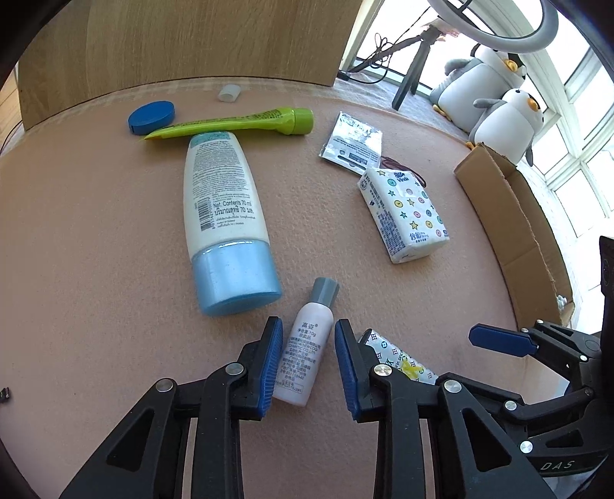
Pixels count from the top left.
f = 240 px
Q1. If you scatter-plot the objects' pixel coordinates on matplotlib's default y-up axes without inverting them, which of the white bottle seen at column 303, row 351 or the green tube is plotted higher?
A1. the white bottle

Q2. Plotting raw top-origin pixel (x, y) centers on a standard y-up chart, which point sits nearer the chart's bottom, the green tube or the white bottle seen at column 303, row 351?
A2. the green tube

